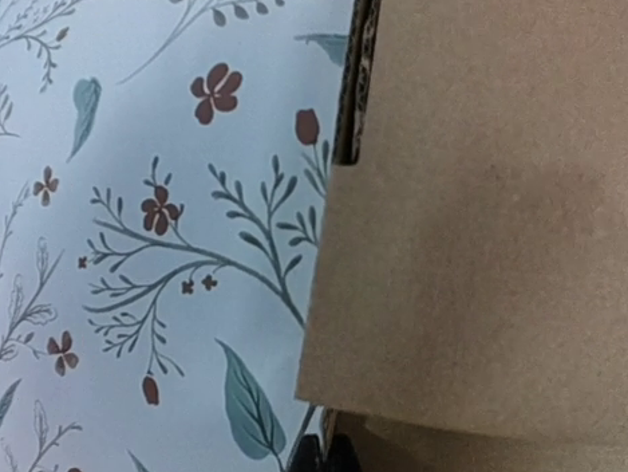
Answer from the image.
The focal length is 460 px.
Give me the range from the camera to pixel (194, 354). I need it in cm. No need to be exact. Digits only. 11
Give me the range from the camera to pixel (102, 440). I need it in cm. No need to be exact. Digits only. 12
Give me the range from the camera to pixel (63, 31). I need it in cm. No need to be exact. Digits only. 14
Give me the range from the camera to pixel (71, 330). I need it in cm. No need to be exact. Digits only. 13
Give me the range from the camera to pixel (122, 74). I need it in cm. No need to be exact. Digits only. 13
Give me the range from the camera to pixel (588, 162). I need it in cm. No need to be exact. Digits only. 7
